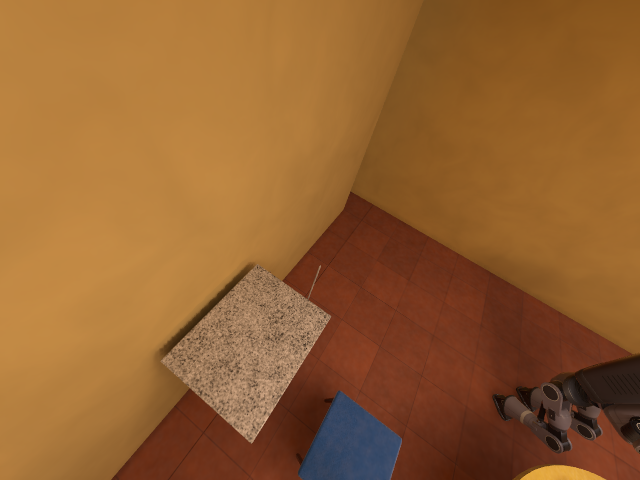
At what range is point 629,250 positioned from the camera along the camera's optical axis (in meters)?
2.048

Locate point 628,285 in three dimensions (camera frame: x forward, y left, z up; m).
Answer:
(2.220, -2.916, -0.430)

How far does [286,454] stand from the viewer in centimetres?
164.2

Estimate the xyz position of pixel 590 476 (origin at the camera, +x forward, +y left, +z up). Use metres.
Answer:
(1.274, -1.467, -1.283)

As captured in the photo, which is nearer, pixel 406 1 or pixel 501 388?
pixel 406 1

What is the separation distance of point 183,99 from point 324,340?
2.027 metres

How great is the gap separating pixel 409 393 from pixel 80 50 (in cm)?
255.5

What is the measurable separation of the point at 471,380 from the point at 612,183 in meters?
1.974

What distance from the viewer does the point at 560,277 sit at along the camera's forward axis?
2514 mm

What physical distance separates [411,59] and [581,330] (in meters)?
3.454

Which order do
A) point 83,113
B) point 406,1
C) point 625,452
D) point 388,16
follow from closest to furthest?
point 83,113
point 388,16
point 406,1
point 625,452

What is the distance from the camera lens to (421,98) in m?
2.164

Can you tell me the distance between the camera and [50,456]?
2.790 ft

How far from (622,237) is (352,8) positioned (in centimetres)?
284.4

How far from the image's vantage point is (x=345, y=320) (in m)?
2.258

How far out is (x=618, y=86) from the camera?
5.034ft

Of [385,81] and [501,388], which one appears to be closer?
[385,81]

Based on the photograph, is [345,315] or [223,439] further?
[345,315]

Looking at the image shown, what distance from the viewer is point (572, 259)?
2.339m

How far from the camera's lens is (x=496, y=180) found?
7.409 feet

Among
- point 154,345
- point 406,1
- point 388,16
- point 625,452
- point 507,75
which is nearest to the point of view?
point 154,345

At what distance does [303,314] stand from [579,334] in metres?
3.382

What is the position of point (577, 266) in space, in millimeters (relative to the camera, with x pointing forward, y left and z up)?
(2355, -2581, -266)
